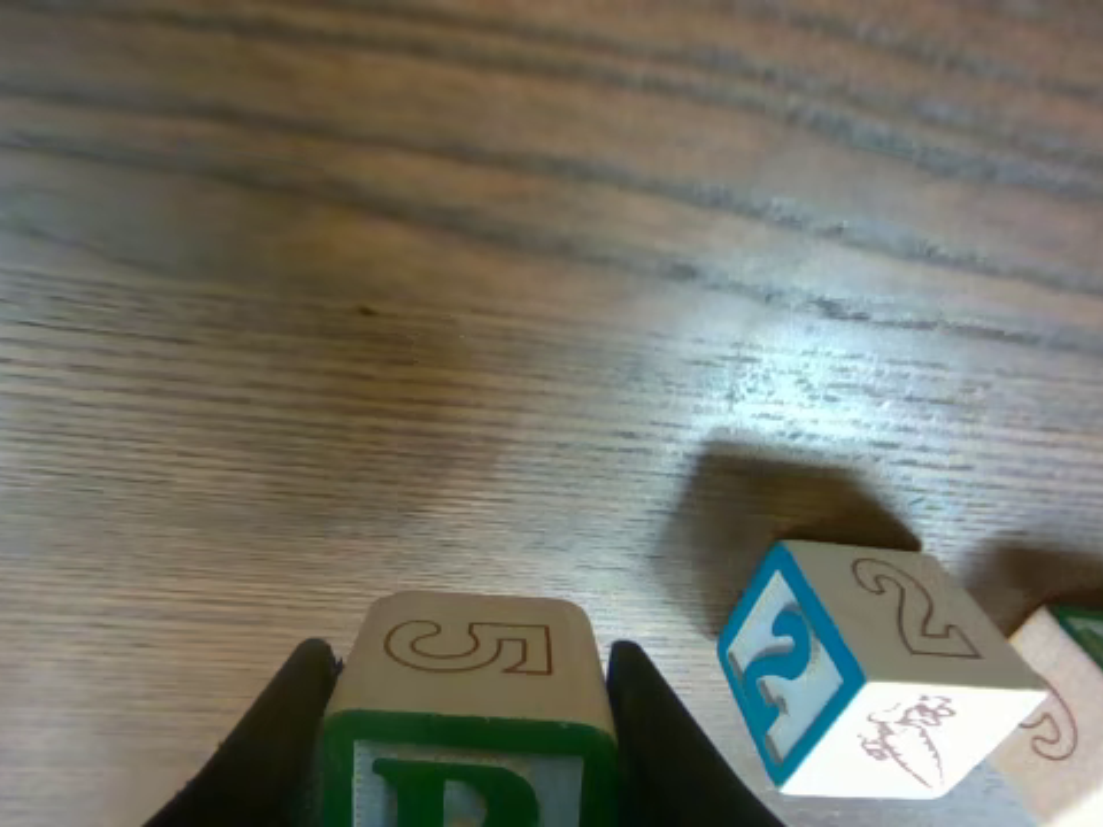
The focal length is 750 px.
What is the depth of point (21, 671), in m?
0.126
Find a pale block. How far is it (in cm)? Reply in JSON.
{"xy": [881, 681], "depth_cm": 10.1}
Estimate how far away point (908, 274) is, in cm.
9.9
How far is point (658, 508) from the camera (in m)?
0.118
